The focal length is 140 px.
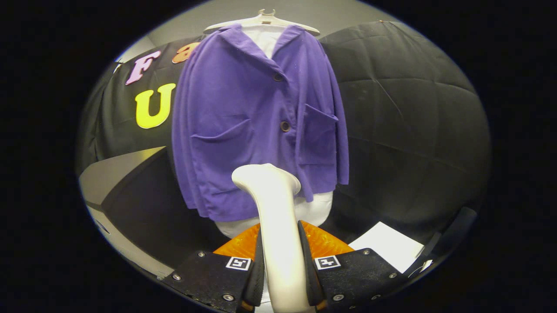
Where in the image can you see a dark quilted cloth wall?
(404, 113)

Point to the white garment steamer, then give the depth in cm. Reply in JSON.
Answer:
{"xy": [276, 217], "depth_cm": 11.8}

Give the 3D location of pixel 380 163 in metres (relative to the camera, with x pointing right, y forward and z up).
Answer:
(0.480, 0.587, -0.007)

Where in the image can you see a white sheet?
(387, 245)

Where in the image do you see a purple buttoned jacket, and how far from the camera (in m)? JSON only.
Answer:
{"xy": [244, 117], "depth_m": 0.263}

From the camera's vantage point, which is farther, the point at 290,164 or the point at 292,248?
the point at 290,164

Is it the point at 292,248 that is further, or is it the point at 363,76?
the point at 363,76

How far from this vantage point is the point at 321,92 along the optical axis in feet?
0.932

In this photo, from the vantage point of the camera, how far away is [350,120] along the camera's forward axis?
27.07 inches

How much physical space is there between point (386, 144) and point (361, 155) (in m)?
0.169

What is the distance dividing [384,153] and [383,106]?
0.847 feet

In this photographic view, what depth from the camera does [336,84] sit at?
0.304 metres

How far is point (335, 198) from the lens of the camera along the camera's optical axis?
929 millimetres

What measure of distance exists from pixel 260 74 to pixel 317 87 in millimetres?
132

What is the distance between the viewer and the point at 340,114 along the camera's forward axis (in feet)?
1.075

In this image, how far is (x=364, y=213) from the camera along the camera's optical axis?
713 mm

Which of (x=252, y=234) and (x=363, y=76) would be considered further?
(x=363, y=76)

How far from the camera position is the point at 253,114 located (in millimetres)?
267

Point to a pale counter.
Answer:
(111,174)

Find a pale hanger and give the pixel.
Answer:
[263,19]

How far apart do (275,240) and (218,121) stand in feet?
0.805

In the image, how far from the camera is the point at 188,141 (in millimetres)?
230

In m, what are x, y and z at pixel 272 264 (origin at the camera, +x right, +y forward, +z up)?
(-0.007, 0.078, -0.086)
